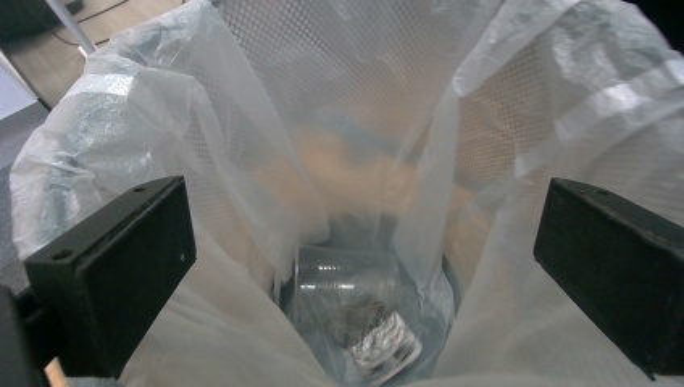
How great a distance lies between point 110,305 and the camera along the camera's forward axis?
0.063 m

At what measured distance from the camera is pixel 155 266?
3.05 inches

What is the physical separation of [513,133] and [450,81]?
0.161 feet

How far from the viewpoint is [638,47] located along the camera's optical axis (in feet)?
0.453

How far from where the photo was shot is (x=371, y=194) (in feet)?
1.059

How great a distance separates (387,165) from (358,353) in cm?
17.1

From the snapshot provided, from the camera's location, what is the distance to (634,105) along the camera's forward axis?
13.6cm

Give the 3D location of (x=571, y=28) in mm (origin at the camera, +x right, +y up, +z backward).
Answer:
(103, 74, -155)

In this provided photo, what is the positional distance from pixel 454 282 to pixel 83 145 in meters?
0.310

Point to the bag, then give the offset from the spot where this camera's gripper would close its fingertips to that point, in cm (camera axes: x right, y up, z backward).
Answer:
(242, 121), offset (-6.8, 4.4, -9.3)

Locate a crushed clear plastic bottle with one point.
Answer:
(355, 310)

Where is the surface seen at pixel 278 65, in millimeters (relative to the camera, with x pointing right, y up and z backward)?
(-37, 75, -203)

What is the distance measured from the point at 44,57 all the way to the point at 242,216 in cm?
191.5

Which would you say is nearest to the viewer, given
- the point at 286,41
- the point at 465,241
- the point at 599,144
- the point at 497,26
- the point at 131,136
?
the point at 131,136

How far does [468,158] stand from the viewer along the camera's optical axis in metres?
0.247

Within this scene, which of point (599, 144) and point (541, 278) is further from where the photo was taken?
point (541, 278)

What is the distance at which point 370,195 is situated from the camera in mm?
324

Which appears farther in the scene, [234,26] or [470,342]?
[470,342]

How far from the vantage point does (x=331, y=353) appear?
0.314 metres
